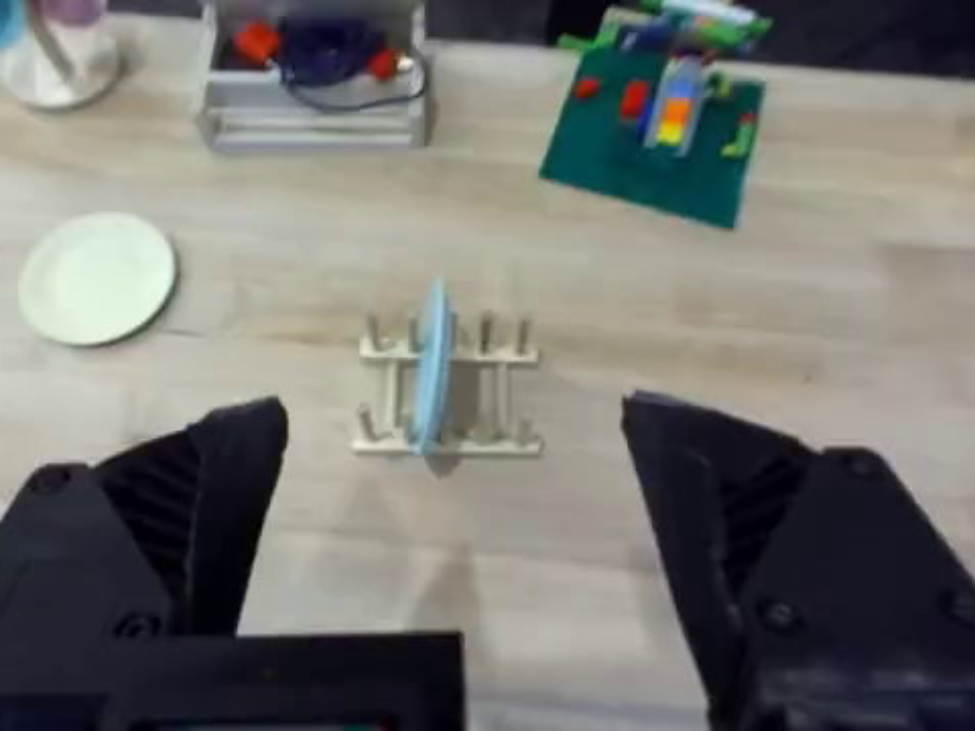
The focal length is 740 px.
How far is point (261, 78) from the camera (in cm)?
59.7
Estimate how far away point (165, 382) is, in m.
0.536
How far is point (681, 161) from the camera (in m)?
0.610
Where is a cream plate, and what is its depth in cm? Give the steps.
Location: (96, 285)
Edge pixels: (21, 279), (173, 279)
Size in pixels = 173 − 21 = 152 px
True size ≈ 11.8 cm
Distance = focal length × true size / size in pixels = 740 × 11.8 / 152 = 57.4 cm
